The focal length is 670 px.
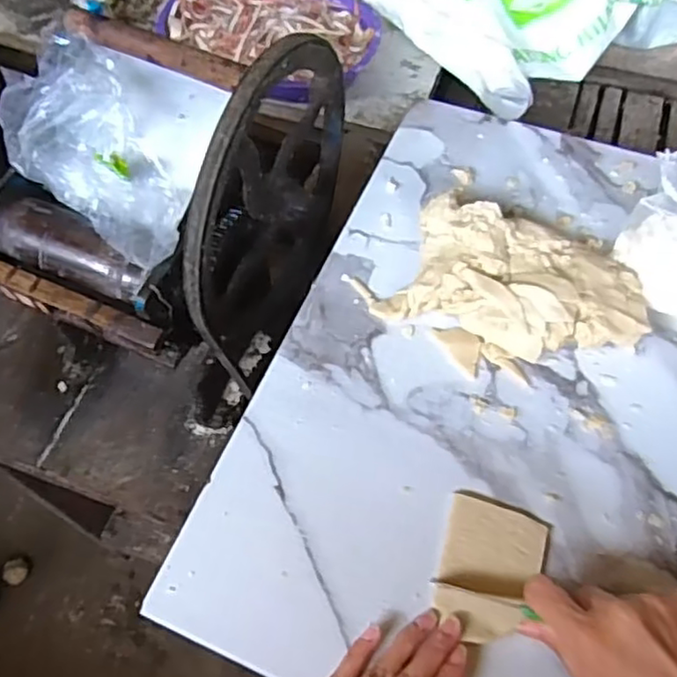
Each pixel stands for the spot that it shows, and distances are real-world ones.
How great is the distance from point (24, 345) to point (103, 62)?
355mm

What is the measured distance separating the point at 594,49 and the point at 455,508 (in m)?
0.74

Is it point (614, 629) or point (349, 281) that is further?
point (349, 281)

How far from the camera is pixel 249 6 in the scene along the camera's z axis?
0.90 m

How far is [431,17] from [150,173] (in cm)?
52.4

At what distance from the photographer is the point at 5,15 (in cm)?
100.0

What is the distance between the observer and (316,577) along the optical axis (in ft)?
1.35

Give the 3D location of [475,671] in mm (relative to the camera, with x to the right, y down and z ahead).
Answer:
(77, 188, 382)

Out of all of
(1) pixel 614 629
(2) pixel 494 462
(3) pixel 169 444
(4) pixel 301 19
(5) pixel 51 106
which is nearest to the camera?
(1) pixel 614 629

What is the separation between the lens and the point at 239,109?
439 mm

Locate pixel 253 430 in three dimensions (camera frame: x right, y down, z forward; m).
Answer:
(-0.058, 0.063, 0.460)

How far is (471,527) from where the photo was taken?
419 mm

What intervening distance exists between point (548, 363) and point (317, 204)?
0.30m

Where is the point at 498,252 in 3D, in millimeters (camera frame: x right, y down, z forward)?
(116, -62, 482)

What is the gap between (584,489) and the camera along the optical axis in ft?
1.42

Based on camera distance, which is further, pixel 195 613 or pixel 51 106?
pixel 51 106

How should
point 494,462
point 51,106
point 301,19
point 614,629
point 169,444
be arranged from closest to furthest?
point 614,629 → point 494,462 → point 51,106 → point 169,444 → point 301,19

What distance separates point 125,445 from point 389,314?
1.142 feet

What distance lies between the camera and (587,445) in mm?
449

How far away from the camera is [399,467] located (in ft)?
1.46

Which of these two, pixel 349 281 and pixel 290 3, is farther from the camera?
pixel 290 3

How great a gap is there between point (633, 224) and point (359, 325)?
22.5cm

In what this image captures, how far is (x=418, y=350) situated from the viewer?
489 millimetres
